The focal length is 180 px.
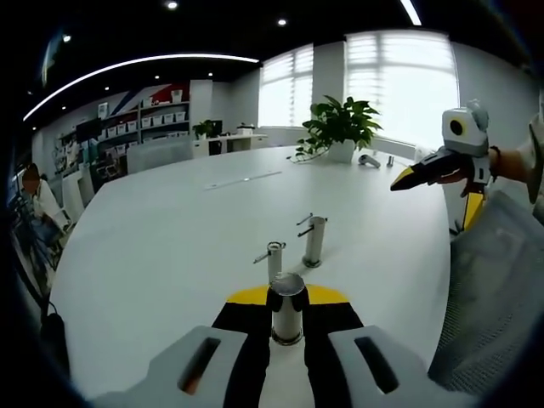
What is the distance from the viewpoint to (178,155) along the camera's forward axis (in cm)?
91.0

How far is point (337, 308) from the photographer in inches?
2.93

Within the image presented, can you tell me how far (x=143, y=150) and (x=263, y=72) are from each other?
13.185ft

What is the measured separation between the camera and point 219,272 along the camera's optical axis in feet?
0.684

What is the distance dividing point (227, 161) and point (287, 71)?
3.371 m

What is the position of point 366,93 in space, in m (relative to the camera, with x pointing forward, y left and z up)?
(2.026, -1.189, 1.637)

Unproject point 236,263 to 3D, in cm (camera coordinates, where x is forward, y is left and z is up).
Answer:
(22.7, 6.4, -7.5)

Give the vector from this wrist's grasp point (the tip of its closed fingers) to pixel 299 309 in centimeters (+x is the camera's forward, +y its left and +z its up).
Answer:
(-1.9, -0.6, -0.4)

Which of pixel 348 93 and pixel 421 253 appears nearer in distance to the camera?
pixel 421 253

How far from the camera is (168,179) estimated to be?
577mm

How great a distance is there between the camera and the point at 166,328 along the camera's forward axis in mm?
122

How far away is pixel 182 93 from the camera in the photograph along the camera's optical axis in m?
3.747

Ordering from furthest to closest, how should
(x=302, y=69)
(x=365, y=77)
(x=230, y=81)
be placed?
(x=230, y=81) > (x=302, y=69) > (x=365, y=77)

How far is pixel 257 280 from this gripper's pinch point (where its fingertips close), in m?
0.097

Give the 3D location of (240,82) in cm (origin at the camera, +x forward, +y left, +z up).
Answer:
(417.4, 127.5, 358.3)

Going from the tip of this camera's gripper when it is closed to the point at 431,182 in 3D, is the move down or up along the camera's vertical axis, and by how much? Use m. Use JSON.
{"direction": "up", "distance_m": 0.098}

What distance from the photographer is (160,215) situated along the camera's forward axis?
13.06 inches

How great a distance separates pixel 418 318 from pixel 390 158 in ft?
3.386

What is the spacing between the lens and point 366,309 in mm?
159

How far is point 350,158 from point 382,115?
177.8cm

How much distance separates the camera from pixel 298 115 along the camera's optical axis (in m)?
3.135

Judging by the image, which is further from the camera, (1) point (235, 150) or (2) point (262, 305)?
(1) point (235, 150)

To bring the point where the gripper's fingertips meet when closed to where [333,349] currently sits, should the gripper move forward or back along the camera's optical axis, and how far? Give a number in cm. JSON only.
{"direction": "back", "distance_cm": 6.9}

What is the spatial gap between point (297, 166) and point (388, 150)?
1.974m

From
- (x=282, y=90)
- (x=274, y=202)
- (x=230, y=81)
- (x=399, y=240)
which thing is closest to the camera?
(x=399, y=240)

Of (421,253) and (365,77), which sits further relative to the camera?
(365,77)

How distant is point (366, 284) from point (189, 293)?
0.214 m
